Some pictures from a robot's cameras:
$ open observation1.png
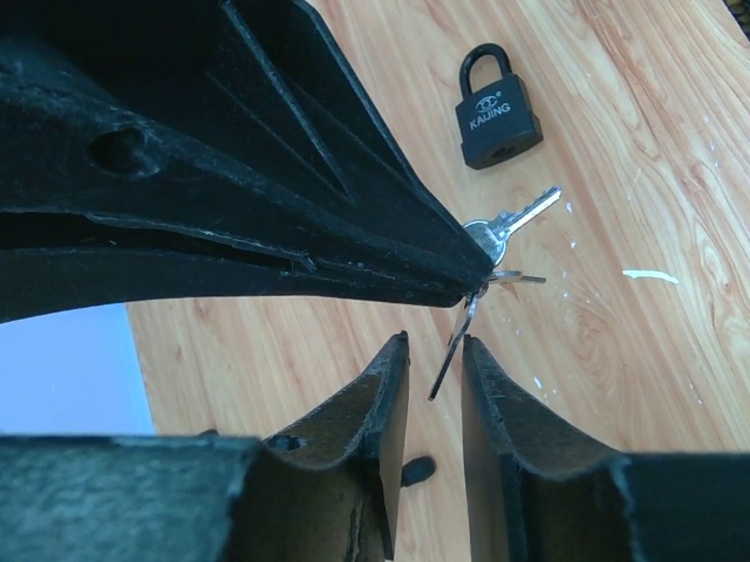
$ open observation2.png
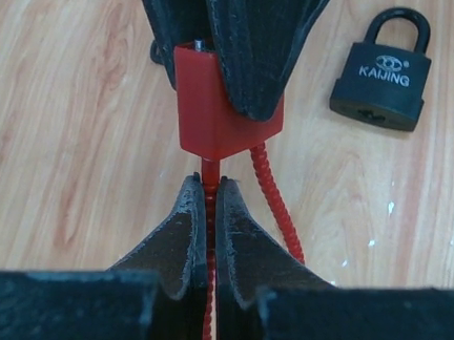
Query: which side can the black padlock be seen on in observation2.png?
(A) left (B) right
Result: B
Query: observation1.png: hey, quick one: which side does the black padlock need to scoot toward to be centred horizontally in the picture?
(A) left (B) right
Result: A
